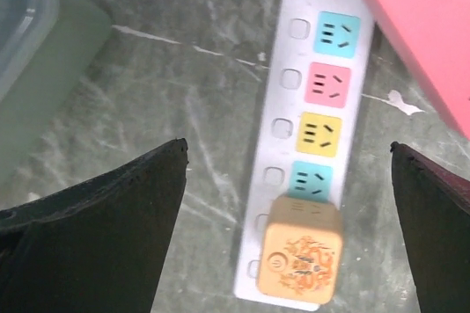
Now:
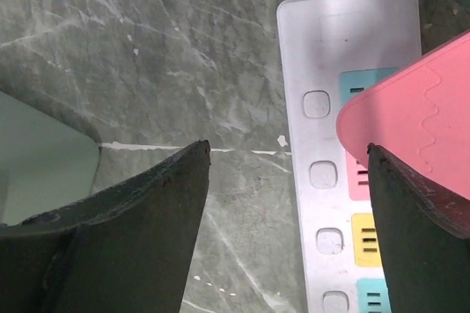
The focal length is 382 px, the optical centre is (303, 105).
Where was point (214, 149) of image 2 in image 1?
[207, 51]
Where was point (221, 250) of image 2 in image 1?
[189, 131]
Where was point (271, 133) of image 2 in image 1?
[255, 48]
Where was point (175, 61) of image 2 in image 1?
out of view
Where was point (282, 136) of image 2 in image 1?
[262, 53]
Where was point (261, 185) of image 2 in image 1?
[236, 86]
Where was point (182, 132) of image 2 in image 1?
[186, 32]
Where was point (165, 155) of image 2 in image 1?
[165, 47]
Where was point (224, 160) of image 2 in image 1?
[213, 61]
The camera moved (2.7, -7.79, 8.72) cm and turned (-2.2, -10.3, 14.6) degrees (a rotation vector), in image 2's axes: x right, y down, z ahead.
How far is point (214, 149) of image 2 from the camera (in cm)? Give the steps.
In image 1: (207, 51)
Lens distortion: small
Without the rotation = (207, 51) rotated by (2.2, 10.3, -14.6) degrees = (265, 55)
Shift in y = 55 - 149 = -94 px
Pixels from centre = 55 - 105 = -50 px
Depth = (focal length * move down - pixels from centre * move ahead) / shift = (382 * (-7.79) - (-50) * 8.72) / (-94) = (-2975.78 - (-436)) / (-94) = -2539.78 / (-94) = 27.0 cm
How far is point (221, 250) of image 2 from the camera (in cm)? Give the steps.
In image 1: (189, 131)
Lens distortion: small
Without the rotation = (189, 131) rotated by (2.2, 10.3, -14.6) degrees = (268, 134)
Shift in y = 134 - 250 = -116 px
Pixels from centre = 134 - 105 = 29 px
Depth = (focal length * move down - pixels from centre * move ahead) / shift = (382 * (-7.79) - 29 * 8.72) / (-116) = (-2975.78 - 252.88) / (-116) = -3228.66 / (-116) = 27.8 cm
